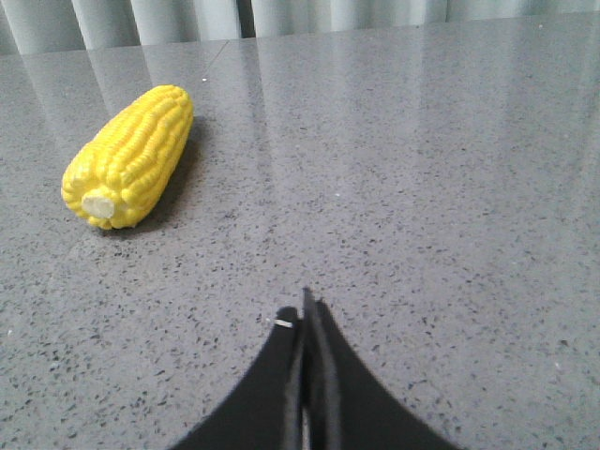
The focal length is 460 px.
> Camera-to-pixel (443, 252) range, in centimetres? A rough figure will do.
About 23 centimetres.
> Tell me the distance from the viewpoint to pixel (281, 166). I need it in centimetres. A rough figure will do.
Pixel (281, 166) sits about 32 centimetres away.
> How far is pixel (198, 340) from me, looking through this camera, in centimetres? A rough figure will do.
About 19 centimetres from the camera.
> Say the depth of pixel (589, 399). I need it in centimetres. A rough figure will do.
Maybe 16 centimetres.
